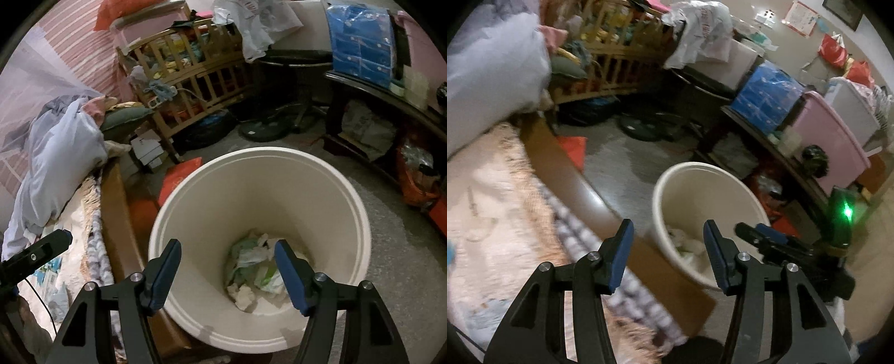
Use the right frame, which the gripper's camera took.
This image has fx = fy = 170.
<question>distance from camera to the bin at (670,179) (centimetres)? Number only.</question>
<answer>32.0</answer>
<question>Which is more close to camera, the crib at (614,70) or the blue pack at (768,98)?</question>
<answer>blue pack</answer>
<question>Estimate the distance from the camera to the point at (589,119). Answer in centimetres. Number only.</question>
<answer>95.4</answer>
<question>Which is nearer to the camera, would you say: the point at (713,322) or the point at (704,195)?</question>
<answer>point at (704,195)</answer>
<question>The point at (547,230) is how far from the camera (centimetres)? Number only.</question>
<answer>15.3</answer>
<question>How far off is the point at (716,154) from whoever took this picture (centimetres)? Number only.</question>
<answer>103.0</answer>
